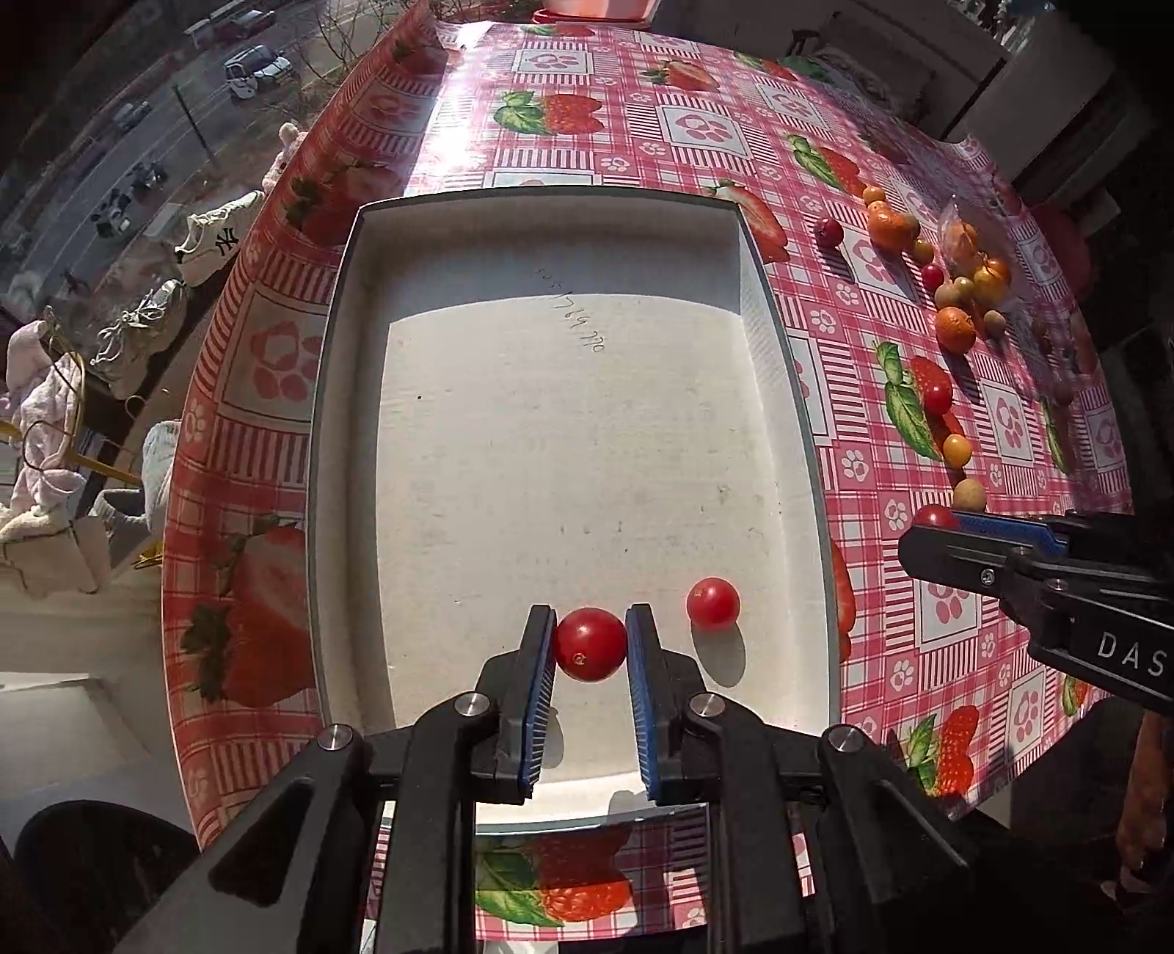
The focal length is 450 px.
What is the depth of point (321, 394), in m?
0.161
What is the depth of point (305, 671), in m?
0.167
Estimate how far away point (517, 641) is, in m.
0.182
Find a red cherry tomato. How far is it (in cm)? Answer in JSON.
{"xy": [588, 637], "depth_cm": 11.1}
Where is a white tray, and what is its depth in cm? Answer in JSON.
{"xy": [503, 455], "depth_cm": 19.5}
